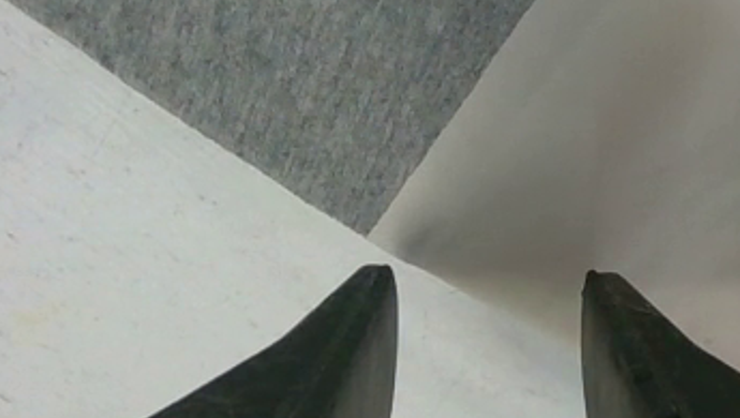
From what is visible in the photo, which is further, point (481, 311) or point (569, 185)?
point (481, 311)

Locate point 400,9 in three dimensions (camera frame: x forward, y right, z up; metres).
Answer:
(0.139, 0.005, 0.030)

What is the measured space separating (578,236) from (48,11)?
0.321 ft

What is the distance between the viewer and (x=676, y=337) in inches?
4.18

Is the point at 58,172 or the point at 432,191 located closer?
the point at 432,191

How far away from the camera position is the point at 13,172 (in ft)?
0.66

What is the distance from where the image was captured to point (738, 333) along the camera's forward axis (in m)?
0.16

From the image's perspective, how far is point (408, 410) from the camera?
21.2cm

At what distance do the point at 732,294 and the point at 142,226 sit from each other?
0.12 metres

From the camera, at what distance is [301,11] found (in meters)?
0.15

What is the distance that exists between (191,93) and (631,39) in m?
0.08

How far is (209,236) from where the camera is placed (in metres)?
0.19

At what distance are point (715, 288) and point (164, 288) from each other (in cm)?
11.7

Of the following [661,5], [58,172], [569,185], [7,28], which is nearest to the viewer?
[661,5]

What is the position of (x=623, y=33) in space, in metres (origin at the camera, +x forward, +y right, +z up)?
(0.128, 0.036, 0.025)

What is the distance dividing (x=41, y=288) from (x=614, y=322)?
0.510 ft

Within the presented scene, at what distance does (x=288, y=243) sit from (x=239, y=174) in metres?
0.02

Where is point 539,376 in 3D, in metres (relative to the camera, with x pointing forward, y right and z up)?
(0.188, 0.035, -0.034)

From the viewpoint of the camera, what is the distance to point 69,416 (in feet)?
0.88

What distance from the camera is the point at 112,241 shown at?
0.674 feet

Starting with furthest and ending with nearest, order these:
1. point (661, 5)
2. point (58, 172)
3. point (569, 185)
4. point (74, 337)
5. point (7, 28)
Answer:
point (74, 337)
point (58, 172)
point (7, 28)
point (569, 185)
point (661, 5)

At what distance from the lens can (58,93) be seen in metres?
0.18

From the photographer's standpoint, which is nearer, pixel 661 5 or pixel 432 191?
pixel 661 5
